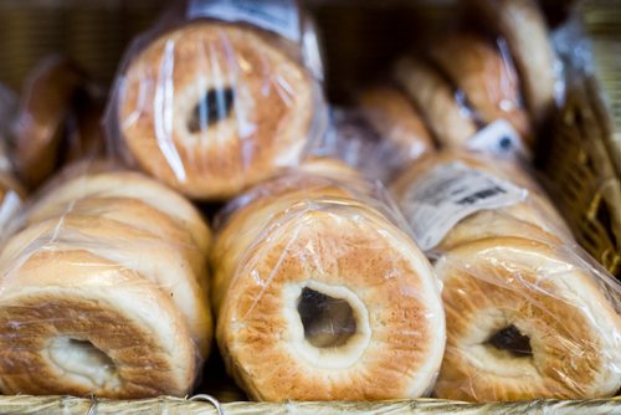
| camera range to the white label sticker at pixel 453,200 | 59 centimetres |
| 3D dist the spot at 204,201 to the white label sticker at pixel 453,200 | 14 centimetres |
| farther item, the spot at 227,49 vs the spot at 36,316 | The spot at 227,49 |
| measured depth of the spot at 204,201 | 63 centimetres |
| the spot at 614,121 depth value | 63 centimetres |
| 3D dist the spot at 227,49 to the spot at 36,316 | 20 centimetres |
